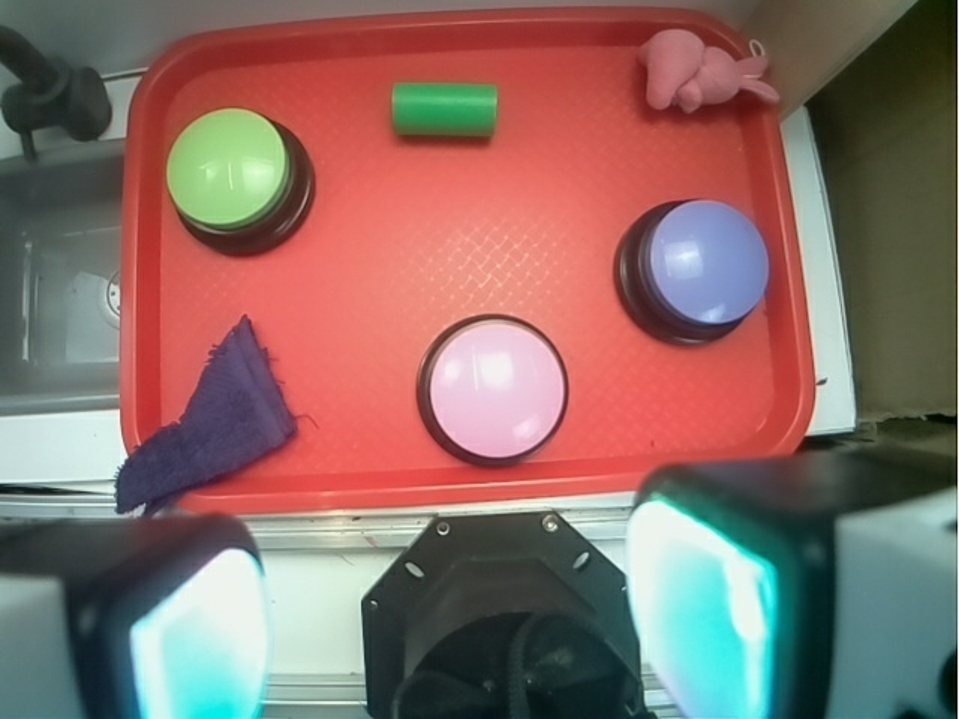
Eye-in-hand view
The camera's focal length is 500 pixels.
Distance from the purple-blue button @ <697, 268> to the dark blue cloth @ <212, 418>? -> 29.1 cm
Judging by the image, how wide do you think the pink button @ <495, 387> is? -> 8.3 cm
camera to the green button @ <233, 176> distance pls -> 27.4 cm
